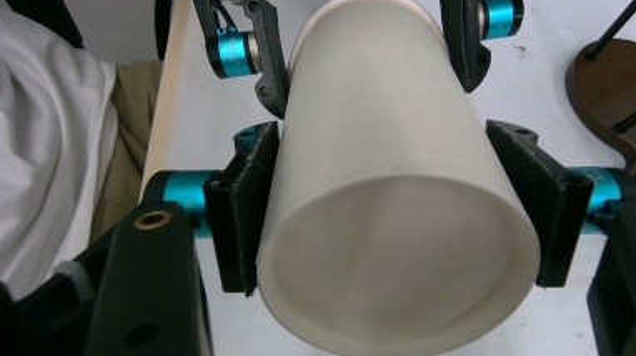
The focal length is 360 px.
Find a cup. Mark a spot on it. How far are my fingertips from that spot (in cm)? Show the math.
Where the fingertips would meet: at (381, 188), depth ≈ 11.2 cm
Cup: at (392, 175), depth ≈ 6.5 cm
Ahead = object depth - fingertip depth = 6.5 - 11.2 = -4.7 cm
Right of the fingertips ≈ -0.2 cm
Down from the fingertips ≈ -0.5 cm
Straight-line distance = sqrt(ahead^2 + right^2 + down^2) = sqrt((-4.7)^2 + (-0.2)^2 + (-0.5)^2) = 4.7 cm
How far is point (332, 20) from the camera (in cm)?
11.9
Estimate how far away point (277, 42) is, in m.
0.13
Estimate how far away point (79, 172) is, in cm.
26.0
